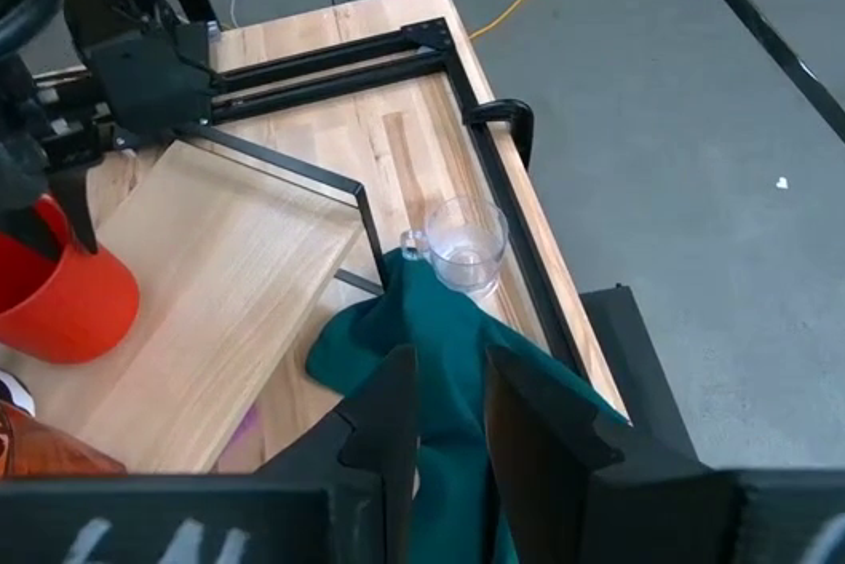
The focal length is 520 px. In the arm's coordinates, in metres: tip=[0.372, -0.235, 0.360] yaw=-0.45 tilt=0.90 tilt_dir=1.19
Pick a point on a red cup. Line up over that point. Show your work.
Red cup: at (53, 307)
Going straight down, the gripper lands at: (459, 525)
Error right in the image: about -0.230 m
Error up in the image: about 0.099 m
Image right, in the arm's axes = (cos(yaw), sin(yaw)) = (cos(-0.45), sin(-0.45)) = (0.900, -0.435)
Image up, in the arm's axes = (-sin(yaw), cos(yaw)) = (0.435, 0.900)
Move = error right * image right + error up * image up = -0.230 * (0.900, -0.435) + 0.099 * (0.435, 0.900) = (-0.164, 0.189) m
New position = tip + move = (0.372, -0.235) + (-0.164, 0.189) = (0.208, -0.046) m
Distance to move = sqrt((-0.164)^2 + 0.189^2) = 0.250 m
Lined up before moving (within 0.02 m)? 0.250 >= 0.02, so no
